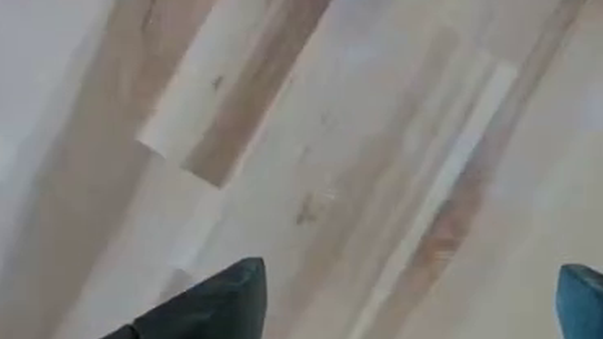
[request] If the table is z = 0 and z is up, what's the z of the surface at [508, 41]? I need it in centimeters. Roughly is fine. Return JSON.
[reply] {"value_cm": 0}
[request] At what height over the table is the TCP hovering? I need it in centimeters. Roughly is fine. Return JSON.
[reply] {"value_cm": 13}
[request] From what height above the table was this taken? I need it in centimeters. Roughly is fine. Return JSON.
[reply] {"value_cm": 23}
